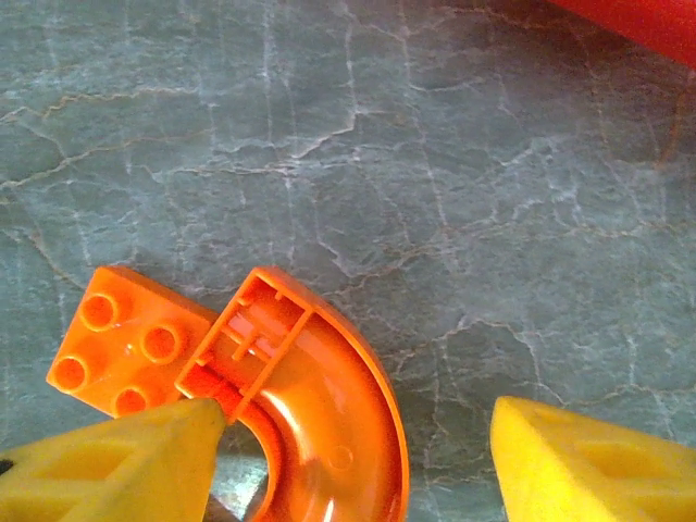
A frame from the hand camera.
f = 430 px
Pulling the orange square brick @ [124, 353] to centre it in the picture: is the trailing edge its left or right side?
Left.

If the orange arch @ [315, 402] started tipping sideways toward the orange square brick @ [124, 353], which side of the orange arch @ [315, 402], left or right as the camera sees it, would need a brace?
Left.

